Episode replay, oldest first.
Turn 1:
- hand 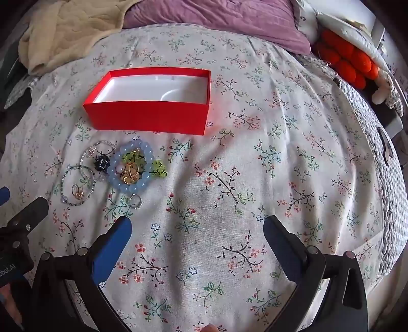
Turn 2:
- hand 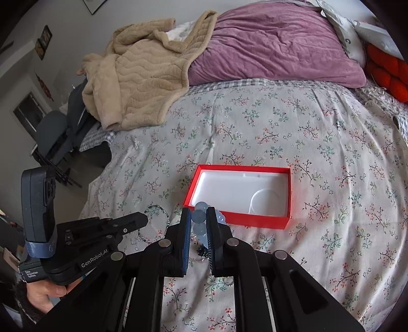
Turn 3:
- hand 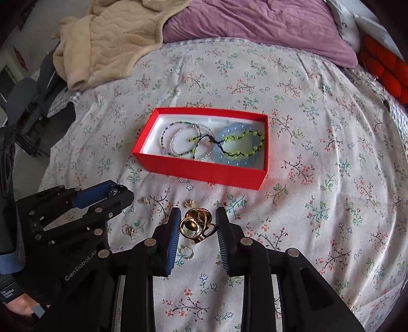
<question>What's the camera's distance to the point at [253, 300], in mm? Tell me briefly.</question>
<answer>The point at [253, 300] sits about 39 millimetres away.</answer>
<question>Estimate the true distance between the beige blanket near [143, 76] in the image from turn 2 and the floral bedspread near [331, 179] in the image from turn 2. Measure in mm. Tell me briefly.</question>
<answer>Just about 860 millimetres.</answer>
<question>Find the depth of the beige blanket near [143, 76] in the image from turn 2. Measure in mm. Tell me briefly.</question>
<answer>I'd estimate 656 millimetres.</answer>
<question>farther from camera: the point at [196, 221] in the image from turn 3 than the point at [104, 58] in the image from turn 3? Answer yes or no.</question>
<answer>no</answer>
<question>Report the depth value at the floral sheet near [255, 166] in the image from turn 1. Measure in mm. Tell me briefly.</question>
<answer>202 millimetres from the camera.</answer>
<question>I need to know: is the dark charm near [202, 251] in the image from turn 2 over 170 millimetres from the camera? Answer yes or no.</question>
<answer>yes</answer>
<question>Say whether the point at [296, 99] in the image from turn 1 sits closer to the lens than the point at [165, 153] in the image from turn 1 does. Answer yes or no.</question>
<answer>no</answer>
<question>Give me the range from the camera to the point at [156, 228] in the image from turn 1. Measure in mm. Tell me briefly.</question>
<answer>163 millimetres.</answer>
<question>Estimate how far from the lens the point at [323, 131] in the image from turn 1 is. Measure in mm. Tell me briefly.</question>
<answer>Roughly 245 millimetres from the viewpoint.</answer>
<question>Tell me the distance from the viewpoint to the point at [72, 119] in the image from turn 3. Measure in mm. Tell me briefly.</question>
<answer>I'd say 542 millimetres.</answer>
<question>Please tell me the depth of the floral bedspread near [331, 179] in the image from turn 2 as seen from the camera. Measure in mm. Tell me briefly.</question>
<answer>It's roughly 237 millimetres from the lens.</answer>
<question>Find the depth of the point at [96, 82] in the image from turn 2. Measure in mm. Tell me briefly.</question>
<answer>It's roughly 639 millimetres from the lens.</answer>
